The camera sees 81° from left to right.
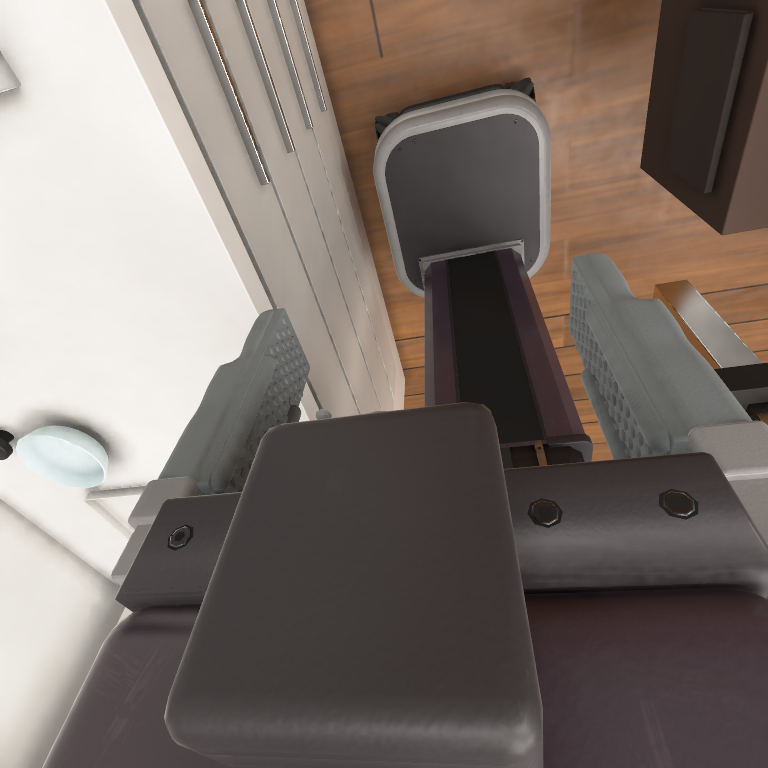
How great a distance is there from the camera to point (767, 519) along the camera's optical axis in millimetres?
68

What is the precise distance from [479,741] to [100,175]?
1.810 ft

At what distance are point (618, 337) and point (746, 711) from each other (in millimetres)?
77

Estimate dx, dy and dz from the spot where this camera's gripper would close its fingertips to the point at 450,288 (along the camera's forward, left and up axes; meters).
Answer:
(0.879, -0.140, 0.198)

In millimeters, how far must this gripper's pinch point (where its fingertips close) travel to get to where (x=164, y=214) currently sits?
421

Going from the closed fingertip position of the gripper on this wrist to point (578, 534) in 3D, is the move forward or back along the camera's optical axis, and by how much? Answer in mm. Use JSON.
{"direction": "back", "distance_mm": 94}

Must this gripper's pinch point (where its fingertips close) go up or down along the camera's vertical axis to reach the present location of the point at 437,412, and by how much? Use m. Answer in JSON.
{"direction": "down", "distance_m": 0.027}

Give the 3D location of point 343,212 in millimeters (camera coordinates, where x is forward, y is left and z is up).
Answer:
(1075, 98, 413)

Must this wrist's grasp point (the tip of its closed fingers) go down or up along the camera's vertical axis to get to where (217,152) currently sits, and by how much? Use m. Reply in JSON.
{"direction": "up", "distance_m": 0.245}

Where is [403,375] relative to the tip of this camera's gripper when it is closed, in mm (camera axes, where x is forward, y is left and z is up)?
(1589, -62, 10)

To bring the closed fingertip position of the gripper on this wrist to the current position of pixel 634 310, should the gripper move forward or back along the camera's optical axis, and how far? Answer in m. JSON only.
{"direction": "back", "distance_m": 0.046}

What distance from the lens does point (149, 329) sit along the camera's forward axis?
56.5 cm

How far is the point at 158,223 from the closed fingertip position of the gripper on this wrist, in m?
0.43

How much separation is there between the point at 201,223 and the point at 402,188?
698 millimetres

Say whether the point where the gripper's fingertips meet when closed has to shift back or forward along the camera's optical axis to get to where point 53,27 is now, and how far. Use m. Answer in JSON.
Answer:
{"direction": "forward", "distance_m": 0.209}

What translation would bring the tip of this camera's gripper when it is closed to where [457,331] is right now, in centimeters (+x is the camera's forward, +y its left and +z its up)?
(74.7, -13.4, 8.3)

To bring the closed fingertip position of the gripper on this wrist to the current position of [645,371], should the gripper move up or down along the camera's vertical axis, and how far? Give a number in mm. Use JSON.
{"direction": "down", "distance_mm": 20}

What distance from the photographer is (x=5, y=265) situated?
0.52m

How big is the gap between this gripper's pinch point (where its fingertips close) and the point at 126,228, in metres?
0.46

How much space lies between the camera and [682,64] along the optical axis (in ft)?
1.87
